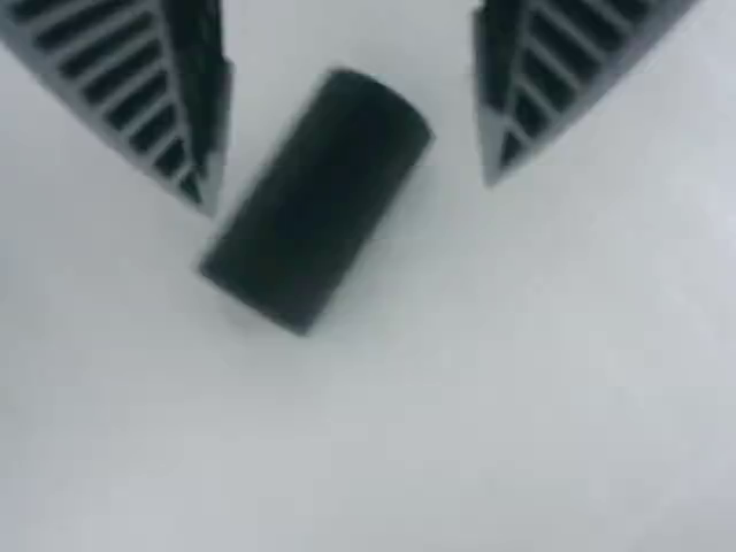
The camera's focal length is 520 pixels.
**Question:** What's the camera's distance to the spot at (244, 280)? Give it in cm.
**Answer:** 13.3 cm

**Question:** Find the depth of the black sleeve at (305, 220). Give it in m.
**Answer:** 0.132 m

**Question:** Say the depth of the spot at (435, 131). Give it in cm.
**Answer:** 15.1 cm

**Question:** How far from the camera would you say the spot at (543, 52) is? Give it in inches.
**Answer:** 3.0 in

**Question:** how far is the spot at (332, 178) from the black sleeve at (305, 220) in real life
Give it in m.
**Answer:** 0.013 m

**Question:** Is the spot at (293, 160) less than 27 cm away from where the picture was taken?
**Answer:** yes

